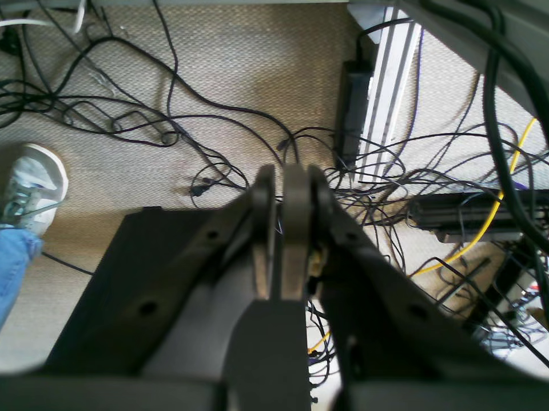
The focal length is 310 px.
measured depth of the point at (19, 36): 57.8 centimetres.
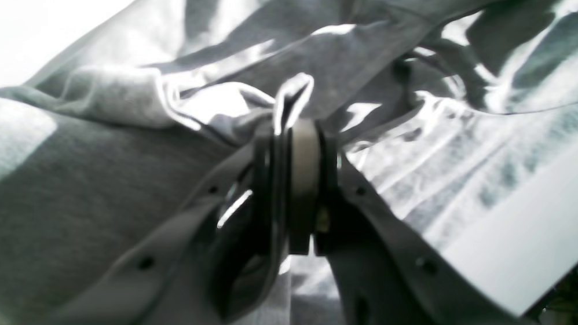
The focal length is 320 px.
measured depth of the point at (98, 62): 18.3 centimetres.
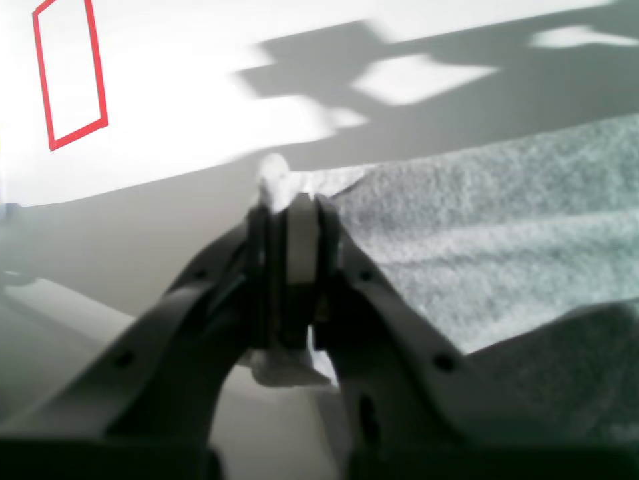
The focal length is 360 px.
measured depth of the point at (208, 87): 28.2 centimetres.
